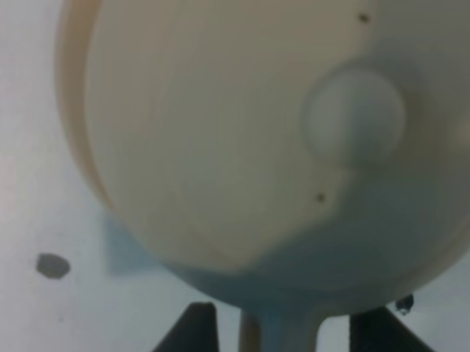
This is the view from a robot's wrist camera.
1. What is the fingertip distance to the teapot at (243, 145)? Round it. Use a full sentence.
The gap from the gripper tips to the teapot at (243, 145) is around 5 centimeters.
